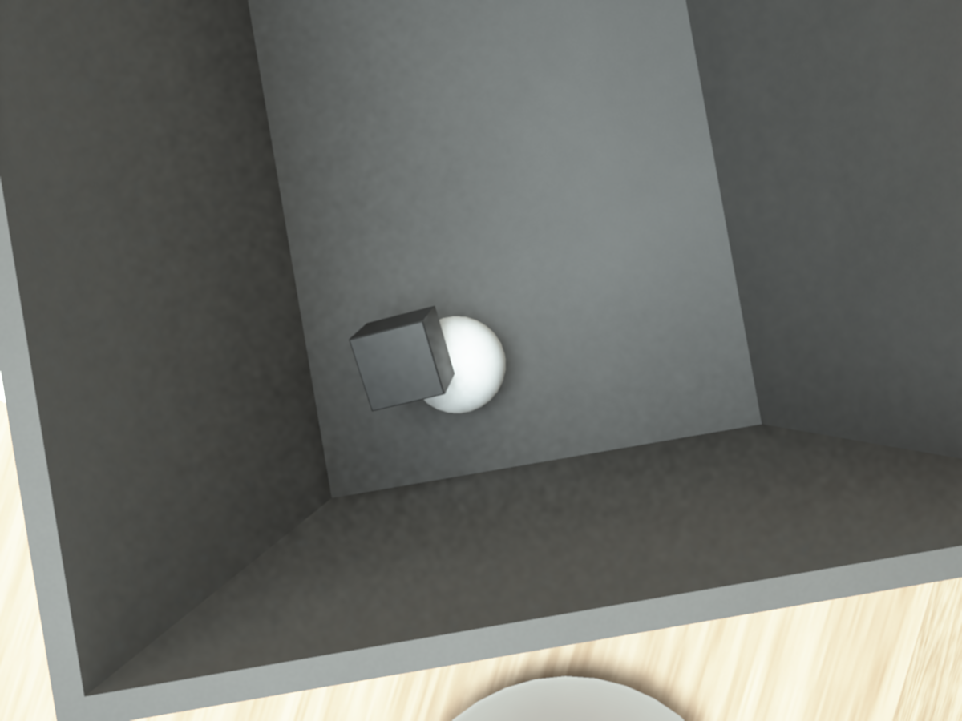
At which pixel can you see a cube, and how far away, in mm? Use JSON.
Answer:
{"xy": [402, 358], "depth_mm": 283}

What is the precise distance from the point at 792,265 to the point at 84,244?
229 millimetres

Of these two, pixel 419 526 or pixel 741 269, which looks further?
pixel 741 269

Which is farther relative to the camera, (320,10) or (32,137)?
(320,10)

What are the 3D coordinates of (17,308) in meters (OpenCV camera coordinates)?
(-0.078, -0.009, 0.135)

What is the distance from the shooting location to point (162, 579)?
0.17m

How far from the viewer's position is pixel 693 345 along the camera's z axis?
13.82 inches

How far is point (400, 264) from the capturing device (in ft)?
1.16

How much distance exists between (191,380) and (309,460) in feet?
0.39

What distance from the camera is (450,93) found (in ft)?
1.16

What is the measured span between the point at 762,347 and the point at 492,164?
139 mm

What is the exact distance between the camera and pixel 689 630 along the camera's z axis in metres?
0.35

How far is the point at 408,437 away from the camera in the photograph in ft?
1.15

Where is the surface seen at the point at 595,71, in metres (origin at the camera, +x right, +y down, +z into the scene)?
(0.050, -0.127, 0.354)

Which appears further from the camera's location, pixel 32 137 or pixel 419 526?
pixel 419 526

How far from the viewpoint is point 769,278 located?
0.31 m

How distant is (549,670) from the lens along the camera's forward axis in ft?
1.15
